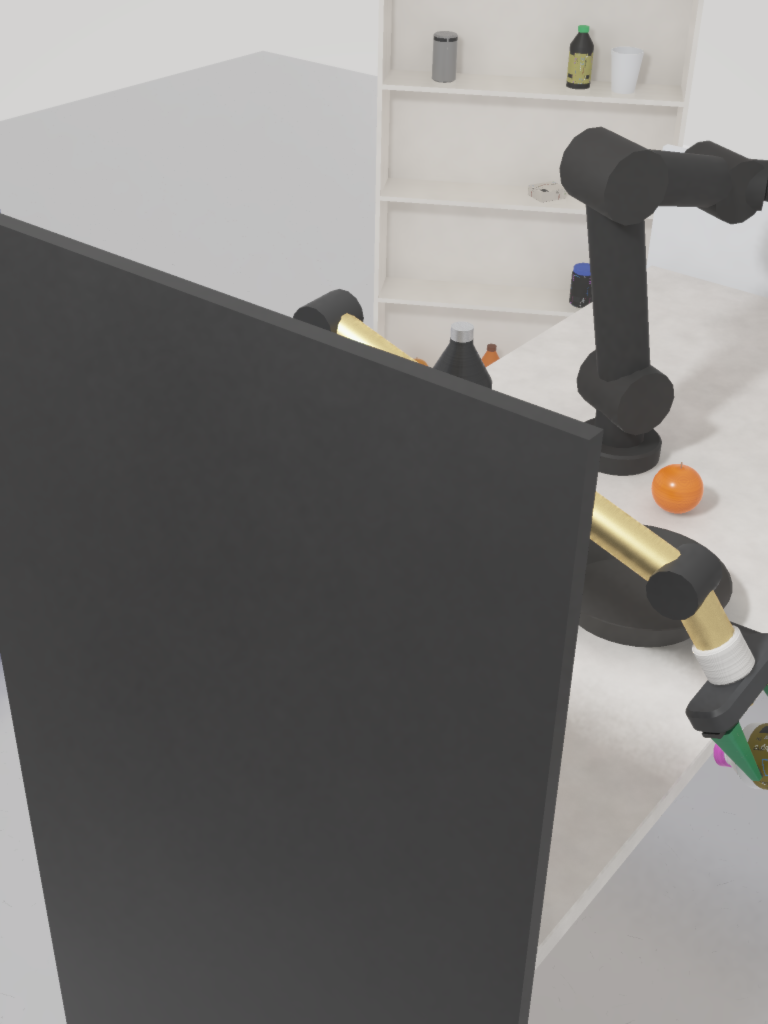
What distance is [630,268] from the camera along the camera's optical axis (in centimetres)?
181.0

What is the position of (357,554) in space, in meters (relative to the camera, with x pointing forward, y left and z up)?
(1.095, 0.022, -0.036)

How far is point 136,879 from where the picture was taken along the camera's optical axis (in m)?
1.620

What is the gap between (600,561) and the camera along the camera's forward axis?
178.4 centimetres

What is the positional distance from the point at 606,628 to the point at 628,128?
7.826 feet

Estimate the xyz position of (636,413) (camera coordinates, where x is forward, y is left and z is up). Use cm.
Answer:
(193.3, -37.5, 14.6)

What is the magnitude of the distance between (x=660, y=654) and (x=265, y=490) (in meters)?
0.691

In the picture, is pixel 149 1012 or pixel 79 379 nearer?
pixel 79 379

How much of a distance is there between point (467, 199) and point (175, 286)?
8.783 feet

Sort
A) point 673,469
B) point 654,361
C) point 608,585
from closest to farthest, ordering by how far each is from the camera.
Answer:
point 608,585 → point 673,469 → point 654,361

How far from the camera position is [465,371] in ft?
5.551

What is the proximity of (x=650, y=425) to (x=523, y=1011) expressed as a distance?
977 mm

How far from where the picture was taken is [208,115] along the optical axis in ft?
21.217

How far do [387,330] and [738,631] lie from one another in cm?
287.1

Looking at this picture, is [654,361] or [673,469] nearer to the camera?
[673,469]

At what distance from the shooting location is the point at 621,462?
1966 millimetres

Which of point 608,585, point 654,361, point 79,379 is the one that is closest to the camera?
point 79,379

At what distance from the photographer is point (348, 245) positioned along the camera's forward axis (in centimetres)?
504.3

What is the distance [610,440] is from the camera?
1.983 meters

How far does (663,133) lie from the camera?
3.621 meters

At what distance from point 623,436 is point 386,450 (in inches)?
40.24

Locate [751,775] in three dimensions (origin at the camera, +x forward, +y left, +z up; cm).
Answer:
(131.9, -37.3, -26.7)

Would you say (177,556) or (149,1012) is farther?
(149,1012)
